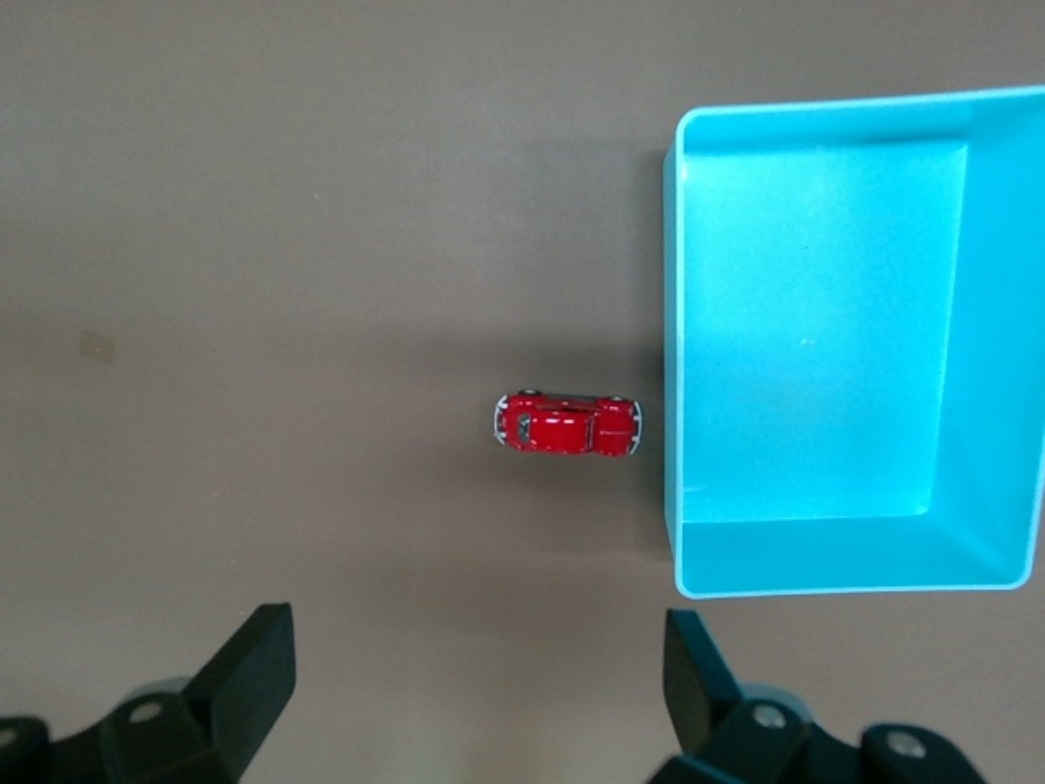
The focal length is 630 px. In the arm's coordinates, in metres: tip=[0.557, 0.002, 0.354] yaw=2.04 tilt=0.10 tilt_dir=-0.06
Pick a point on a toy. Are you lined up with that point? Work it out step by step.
Toy: at (531, 420)
Spot straight below the gripper: (530, 381)
Offset right in the image ≈ 0.002 m
Offset up in the image ≈ -0.025 m
Image right, in the arm's axes = (cos(yaw), sin(yaw)) = (cos(2.04), sin(2.04)) = (-0.452, 0.892)
Image up, in the arm's axes = (-sin(yaw), cos(yaw)) = (-0.892, -0.452)
Move = offset right × image right + offset up × image up = 0.002 × (-0.452, 0.892) + (-0.025) × (-0.892, -0.452) = (0.021, 0.013) m
New position = tip + move = (0.557, 0.002) + (0.021, 0.013) = (0.578, 0.015) m
Length of the move = √(0.021² + 0.013²) = 0.025 m
Lined up (within 0.02 m)? 0.025 ≥ 0.02, so no
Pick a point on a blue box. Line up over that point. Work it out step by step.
Blue box: at (854, 244)
Spot straight below the gripper: (530, 381)
Offset right in the image ≈ 0.248 m
Offset up in the image ≈ 0.104 m
Image right, in the arm's axes = (cos(yaw), sin(yaw)) = (cos(2.04), sin(2.04)) = (-0.452, 0.892)
Image up, in the arm's axes = (-sin(yaw), cos(yaw)) = (-0.892, -0.452)
Move = offset right × image right + offset up × image up = 0.248 × (-0.452, 0.892) + 0.104 × (-0.892, -0.452) = (-0.205, 0.174) m
New position = tip + move = (0.557, 0.002) + (-0.205, 0.174) = (0.352, 0.176) m
Length of the move = √((-0.205)² + 0.174²) = 0.269 m
Lined up already (within 0.02 m)? 0.269 ≥ 0.02, so no
